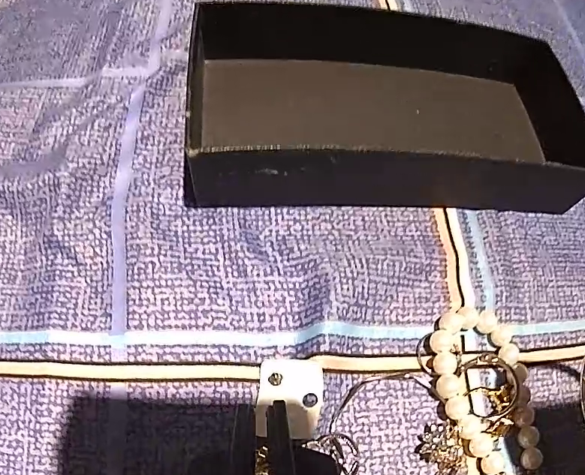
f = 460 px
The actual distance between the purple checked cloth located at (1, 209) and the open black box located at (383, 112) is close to 19.6 cm.
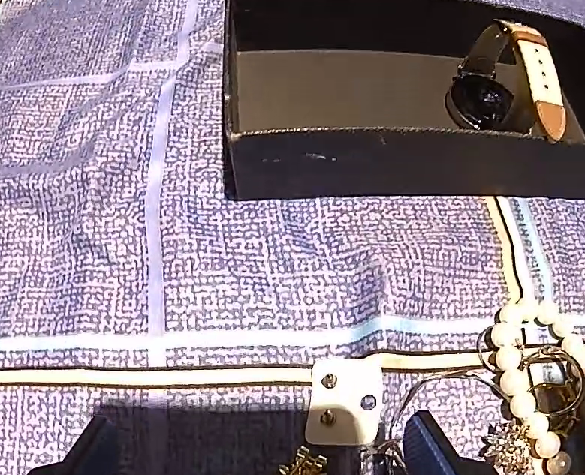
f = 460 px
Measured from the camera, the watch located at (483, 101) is 21.1 cm away.
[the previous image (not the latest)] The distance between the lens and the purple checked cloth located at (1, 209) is 18.4 cm.
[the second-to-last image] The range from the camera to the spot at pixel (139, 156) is 20.6 cm.
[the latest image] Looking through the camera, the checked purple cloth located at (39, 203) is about 18.1 cm away.
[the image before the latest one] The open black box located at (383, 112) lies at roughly 23.5 cm from the camera.
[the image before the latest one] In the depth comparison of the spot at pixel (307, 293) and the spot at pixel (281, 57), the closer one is the spot at pixel (307, 293).
